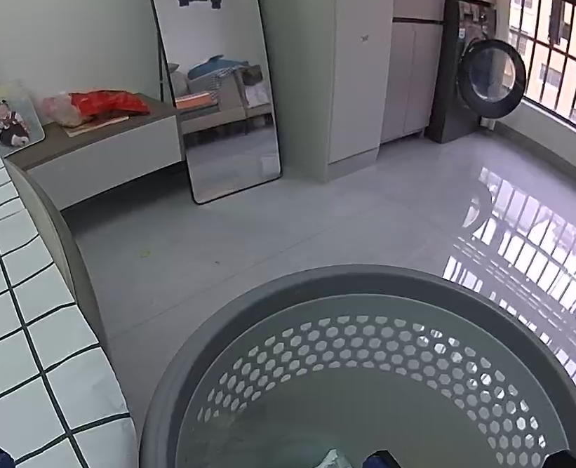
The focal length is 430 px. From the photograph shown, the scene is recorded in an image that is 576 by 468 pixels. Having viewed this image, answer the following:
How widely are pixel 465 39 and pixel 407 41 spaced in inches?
18.15

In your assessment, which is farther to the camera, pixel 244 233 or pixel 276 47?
pixel 276 47

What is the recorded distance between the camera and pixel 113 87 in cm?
142.6

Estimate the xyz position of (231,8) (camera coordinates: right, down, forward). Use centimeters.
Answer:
(-15.4, -83.8, 142.7)

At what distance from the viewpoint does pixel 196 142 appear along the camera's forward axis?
1534 millimetres

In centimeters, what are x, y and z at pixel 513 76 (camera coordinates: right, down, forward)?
(132.3, -96.1, 212.9)

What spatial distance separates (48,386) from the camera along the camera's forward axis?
16.3 cm

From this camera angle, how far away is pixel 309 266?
1.363 meters

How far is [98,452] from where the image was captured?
14.4 cm

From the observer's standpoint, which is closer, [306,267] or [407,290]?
[407,290]

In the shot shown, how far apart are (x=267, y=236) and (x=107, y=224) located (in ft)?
1.902

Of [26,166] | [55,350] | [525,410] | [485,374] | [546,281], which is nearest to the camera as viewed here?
[55,350]

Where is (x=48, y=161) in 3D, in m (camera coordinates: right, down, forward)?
(-0.704, -0.252, 1.155)

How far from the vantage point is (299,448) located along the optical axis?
0.358m

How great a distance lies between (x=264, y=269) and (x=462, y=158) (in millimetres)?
1438

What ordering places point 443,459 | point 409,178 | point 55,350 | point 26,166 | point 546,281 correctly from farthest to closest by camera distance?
1. point 409,178
2. point 546,281
3. point 26,166
4. point 443,459
5. point 55,350

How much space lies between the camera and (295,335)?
0.954 feet

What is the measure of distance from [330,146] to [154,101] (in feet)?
2.259

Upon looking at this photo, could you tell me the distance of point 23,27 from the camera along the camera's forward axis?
1.093m

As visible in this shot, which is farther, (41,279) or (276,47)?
(276,47)

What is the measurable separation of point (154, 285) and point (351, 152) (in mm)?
1012

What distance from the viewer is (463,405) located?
298 mm

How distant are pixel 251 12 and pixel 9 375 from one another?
5.271 feet
